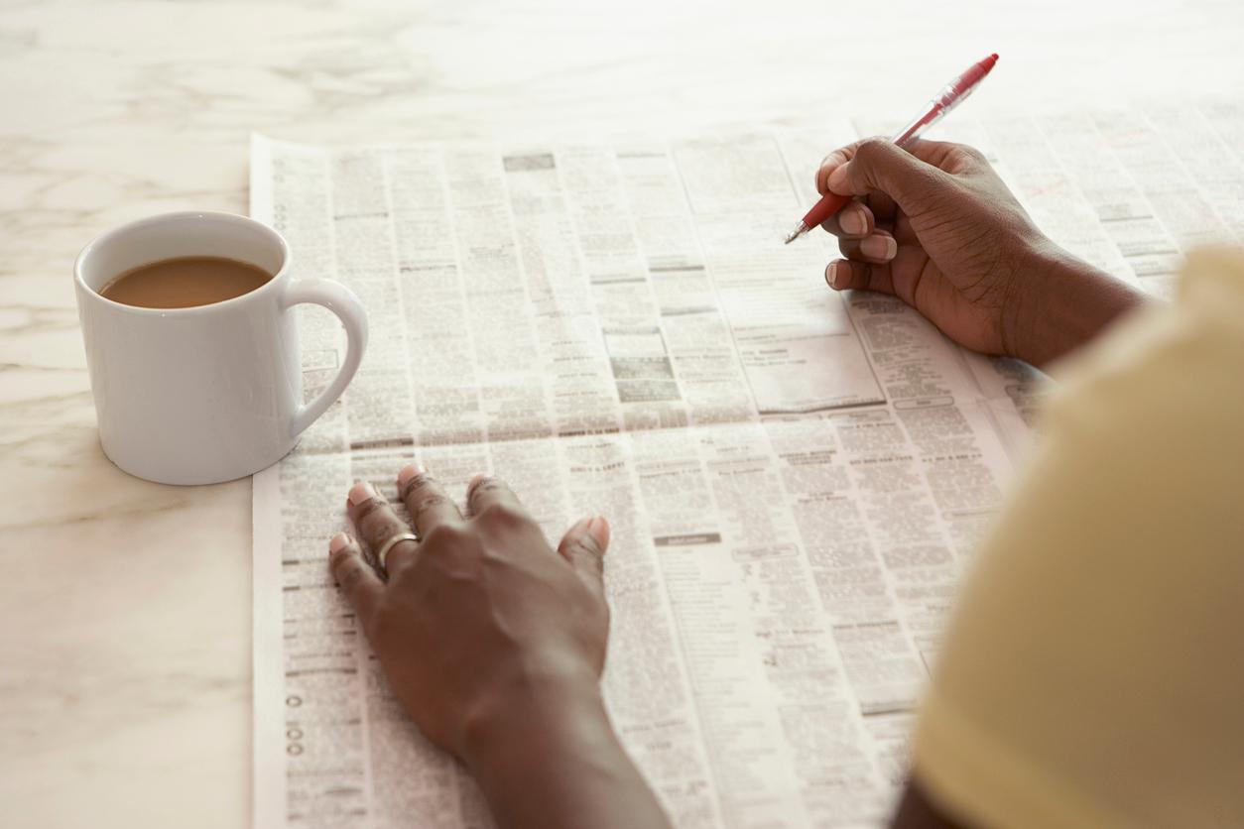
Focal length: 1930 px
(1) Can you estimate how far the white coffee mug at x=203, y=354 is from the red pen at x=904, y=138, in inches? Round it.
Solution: Around 14 in, point to point.
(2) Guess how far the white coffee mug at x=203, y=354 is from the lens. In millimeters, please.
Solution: It's 729 mm away.
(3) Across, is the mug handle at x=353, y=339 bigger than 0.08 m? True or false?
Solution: False.
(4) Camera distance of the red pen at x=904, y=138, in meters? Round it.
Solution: The camera is 0.92 m from the red pen at x=904, y=138.
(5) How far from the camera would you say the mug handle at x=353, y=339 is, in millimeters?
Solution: The camera is 769 mm from the mug handle at x=353, y=339.
